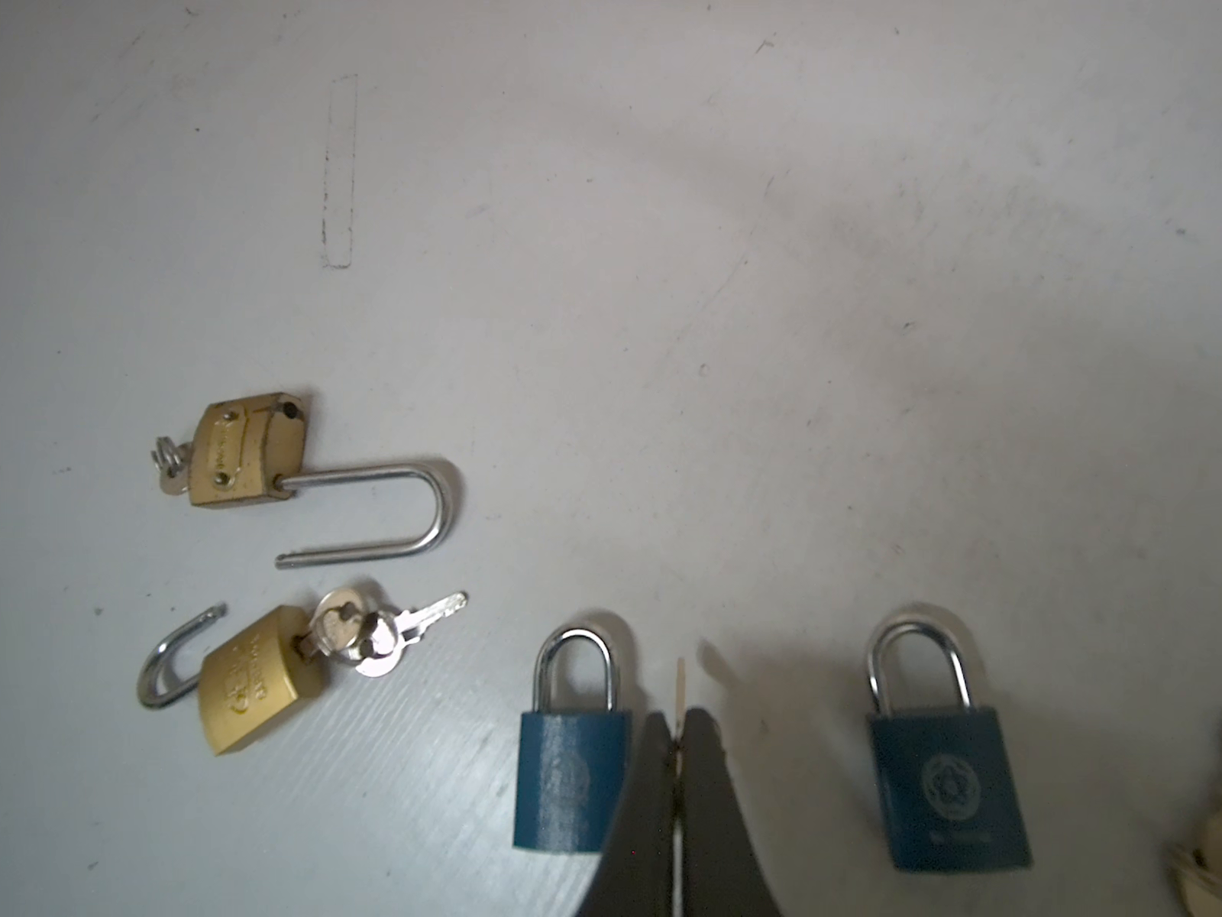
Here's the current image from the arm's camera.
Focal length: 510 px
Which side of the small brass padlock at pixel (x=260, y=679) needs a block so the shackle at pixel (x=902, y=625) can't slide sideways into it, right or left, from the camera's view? right
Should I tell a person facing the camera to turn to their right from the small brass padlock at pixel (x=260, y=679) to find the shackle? no
